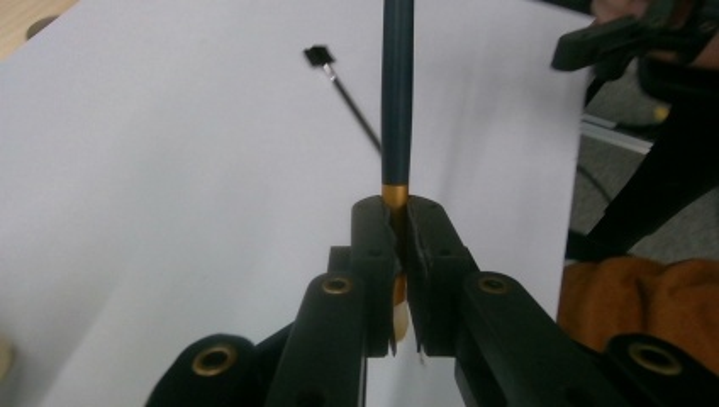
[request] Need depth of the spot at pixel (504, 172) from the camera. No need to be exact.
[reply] roughly 12 in
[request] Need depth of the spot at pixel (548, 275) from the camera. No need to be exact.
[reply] roughly 11 in
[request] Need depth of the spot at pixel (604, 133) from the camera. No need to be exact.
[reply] roughly 47 in
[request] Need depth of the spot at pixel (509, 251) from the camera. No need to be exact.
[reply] roughly 11 in
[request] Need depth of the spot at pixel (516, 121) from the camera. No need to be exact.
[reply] roughly 13 in
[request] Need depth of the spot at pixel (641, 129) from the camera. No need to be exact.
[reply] roughly 48 in
